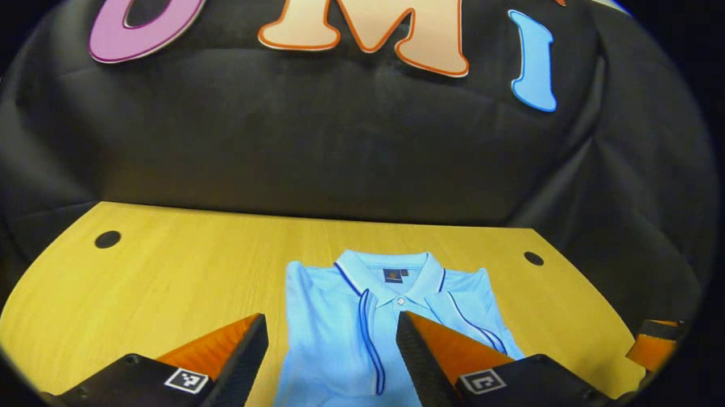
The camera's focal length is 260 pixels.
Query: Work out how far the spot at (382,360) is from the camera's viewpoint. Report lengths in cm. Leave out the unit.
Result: 20.2
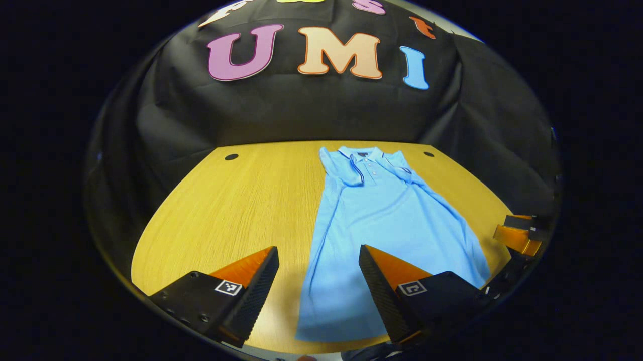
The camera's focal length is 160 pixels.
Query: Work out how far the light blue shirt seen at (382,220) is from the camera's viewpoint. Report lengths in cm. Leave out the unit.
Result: 27.7
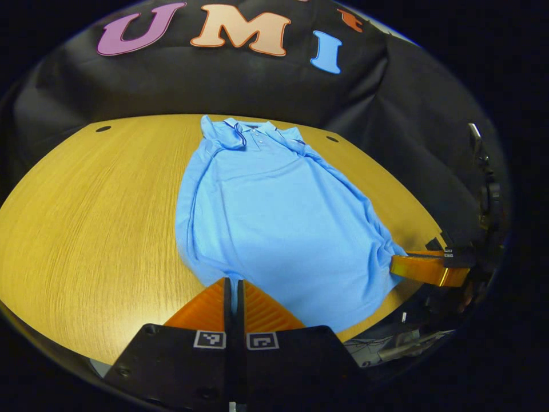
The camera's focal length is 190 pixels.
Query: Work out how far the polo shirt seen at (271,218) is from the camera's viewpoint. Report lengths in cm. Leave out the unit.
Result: 22.8
